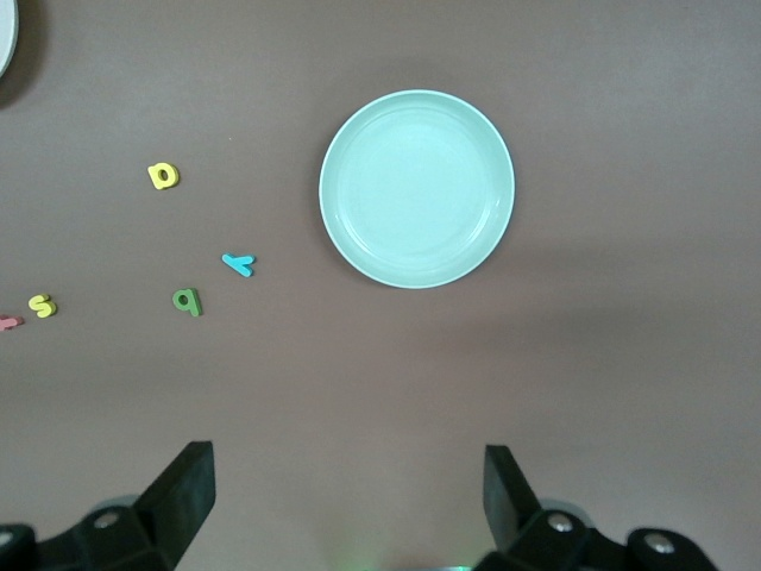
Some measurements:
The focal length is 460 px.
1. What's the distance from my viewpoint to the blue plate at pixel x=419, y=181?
48cm
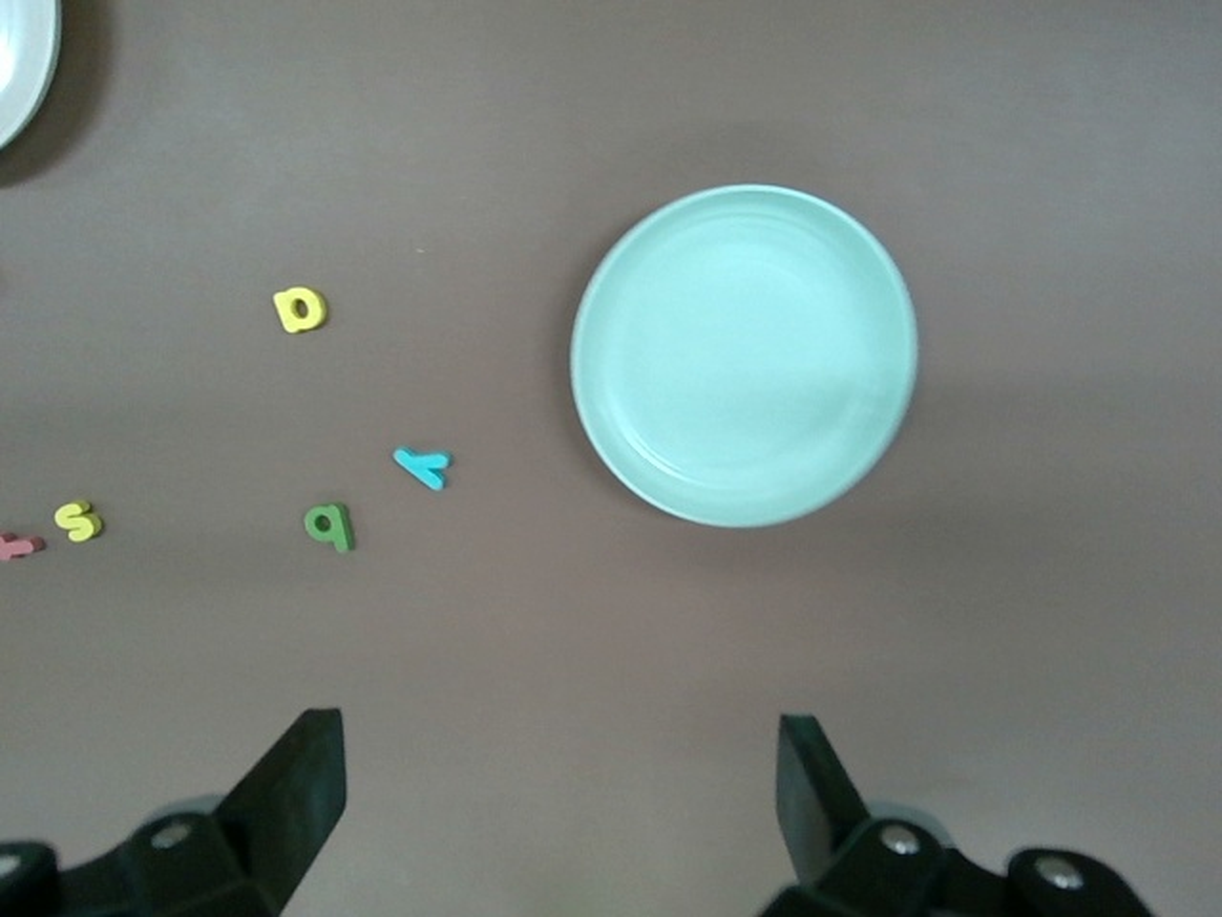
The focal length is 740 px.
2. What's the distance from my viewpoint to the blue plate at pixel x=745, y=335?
44cm
